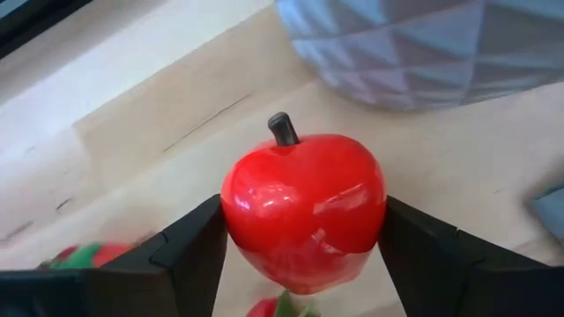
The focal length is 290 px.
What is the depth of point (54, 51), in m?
0.162
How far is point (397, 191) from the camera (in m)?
0.144
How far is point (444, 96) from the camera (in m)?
0.092
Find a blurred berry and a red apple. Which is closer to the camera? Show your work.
Blurred berry: pixel (84, 255), depth ≈ 13.1 cm
Red apple: pixel (304, 211), depth ≈ 7.9 cm
Compare the depths: 7.9 < 13.1
Closer to the camera: red apple
